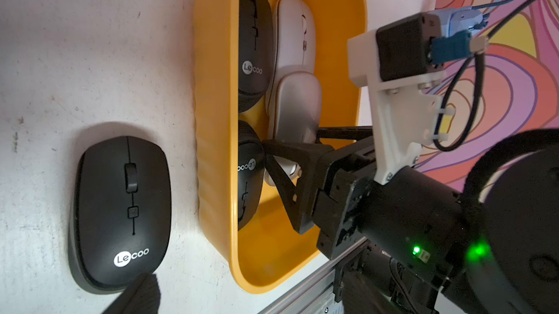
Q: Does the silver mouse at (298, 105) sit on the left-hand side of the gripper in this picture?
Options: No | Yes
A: No
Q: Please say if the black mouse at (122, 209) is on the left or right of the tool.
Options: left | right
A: left
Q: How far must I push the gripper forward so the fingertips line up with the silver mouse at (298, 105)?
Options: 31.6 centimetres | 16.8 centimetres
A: 16.8 centimetres
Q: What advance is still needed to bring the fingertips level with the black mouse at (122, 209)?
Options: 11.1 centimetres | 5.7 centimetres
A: 5.7 centimetres
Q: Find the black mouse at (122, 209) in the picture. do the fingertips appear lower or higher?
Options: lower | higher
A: lower
